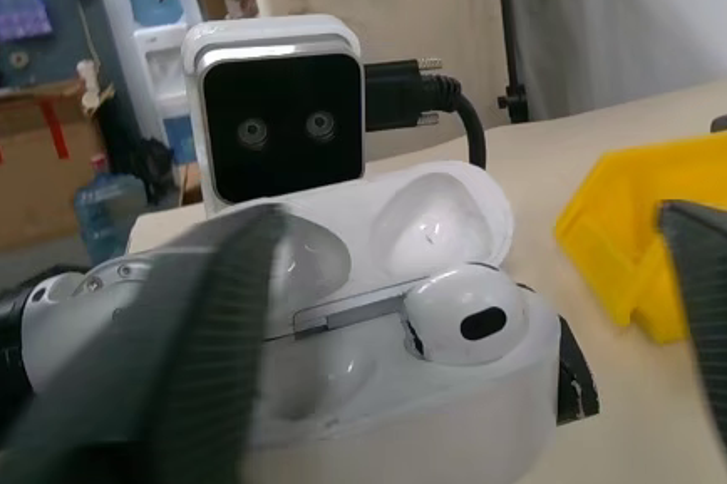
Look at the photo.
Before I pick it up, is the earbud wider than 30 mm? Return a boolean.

False

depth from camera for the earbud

Maybe 98 mm.

